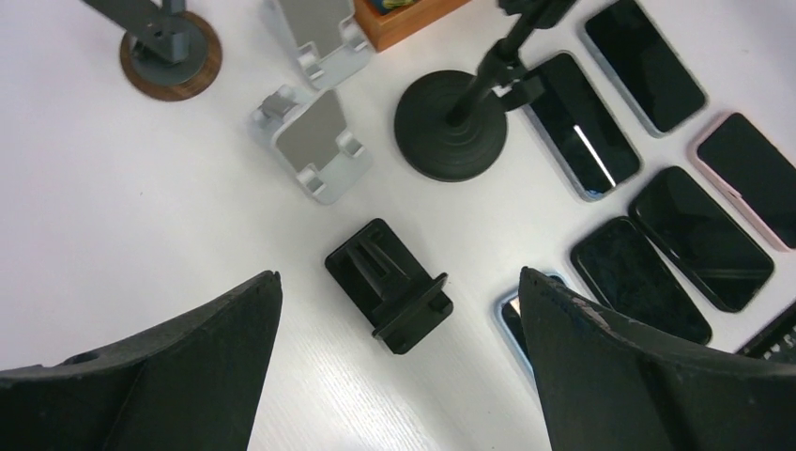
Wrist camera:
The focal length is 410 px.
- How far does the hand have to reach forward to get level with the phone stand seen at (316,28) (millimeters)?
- 281 mm
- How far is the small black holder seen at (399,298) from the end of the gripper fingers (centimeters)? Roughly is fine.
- 14 cm
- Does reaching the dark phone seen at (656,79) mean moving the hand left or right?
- Right
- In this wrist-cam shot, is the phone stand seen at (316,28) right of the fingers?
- No
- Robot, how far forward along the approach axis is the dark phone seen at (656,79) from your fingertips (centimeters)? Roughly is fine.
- 31 cm
